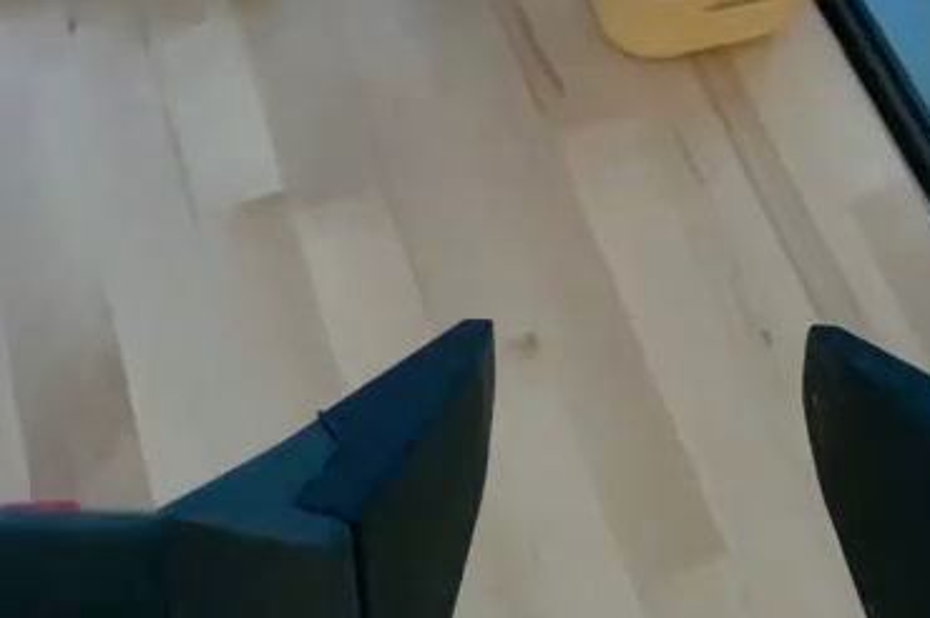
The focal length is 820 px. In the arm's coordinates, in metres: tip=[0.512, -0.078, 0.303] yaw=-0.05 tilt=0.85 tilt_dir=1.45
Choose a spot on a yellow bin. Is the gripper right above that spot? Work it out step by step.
Yellow bin: at (705, 11)
Going straight down, the gripper lands at: (544, 566)
Gap right in the picture: about 0.076 m
Gap up in the picture: about 0.258 m
Picture right, in the arm's axes = (cos(yaw), sin(yaw)) = (cos(-0.05), sin(-0.05)) = (0.999, -0.050)
Picture up, in the arm's axes = (-sin(yaw), cos(yaw)) = (0.050, 0.999)
Move = gap right * picture right + gap up * picture up = 0.076 * (0.999, -0.050) + 0.258 * (0.050, 0.999) = (0.089, 0.254) m
Target = tip + move = (0.512, -0.078) + (0.089, 0.254) = (0.601, 0.176) m
Distance to move = sqrt(0.089^2 + 0.254^2) = 0.269 m
Lined up (within 0.02 m)? 0.269 >= 0.02, so no
